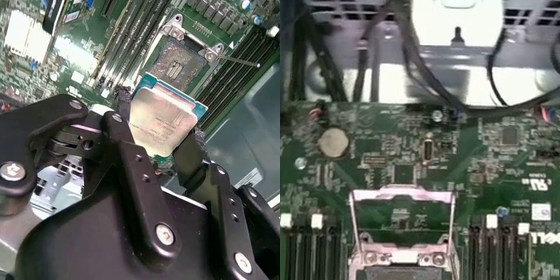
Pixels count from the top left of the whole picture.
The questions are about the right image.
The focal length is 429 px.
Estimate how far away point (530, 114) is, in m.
0.30
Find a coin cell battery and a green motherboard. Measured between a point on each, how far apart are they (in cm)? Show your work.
Coin cell battery: at (335, 141), depth: about 29.4 cm
Green motherboard: at (519, 150), depth: about 30.2 cm
Gap across the image: about 12.8 cm
Depth gap = 30.2 - 29.4 = 0.8 cm
Total distance = sqrt(gap across the image^2 + depth gap^2) = sqrt(12.8^2 + 0.8^2) = 12.8 cm
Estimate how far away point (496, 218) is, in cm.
28.0
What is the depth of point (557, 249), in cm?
29.7
